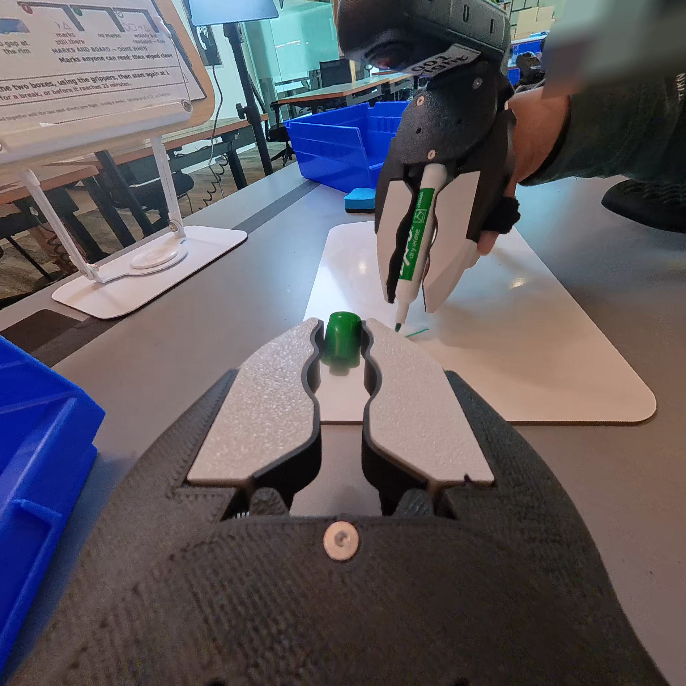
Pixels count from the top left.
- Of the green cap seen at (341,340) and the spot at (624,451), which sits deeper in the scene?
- the spot at (624,451)
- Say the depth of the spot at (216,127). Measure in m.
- 1.79 m
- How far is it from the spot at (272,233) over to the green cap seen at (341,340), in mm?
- 367 mm
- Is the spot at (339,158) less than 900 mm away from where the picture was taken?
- yep
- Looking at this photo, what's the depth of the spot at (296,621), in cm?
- 4 cm
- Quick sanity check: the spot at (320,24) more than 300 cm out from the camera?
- yep
